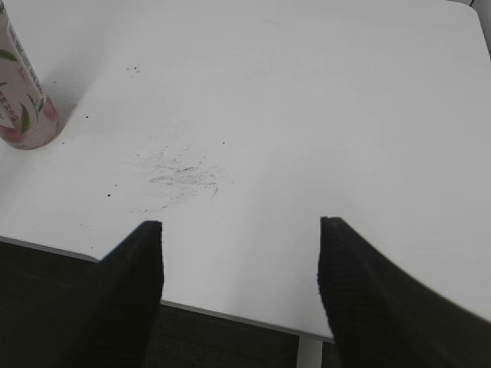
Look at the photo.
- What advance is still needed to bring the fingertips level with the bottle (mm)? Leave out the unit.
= 284
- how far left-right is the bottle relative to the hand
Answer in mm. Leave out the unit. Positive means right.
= -216
